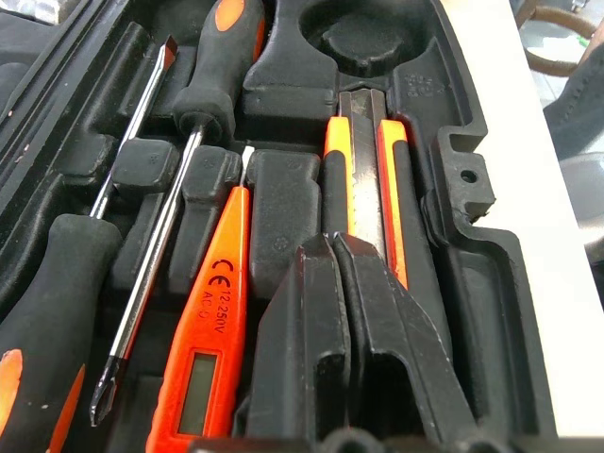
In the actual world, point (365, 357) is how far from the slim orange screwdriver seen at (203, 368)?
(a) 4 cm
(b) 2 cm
(a)
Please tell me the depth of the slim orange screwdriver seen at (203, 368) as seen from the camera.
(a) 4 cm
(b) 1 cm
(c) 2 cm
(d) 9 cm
(d)
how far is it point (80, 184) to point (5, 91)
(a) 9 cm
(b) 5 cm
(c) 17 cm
(b)
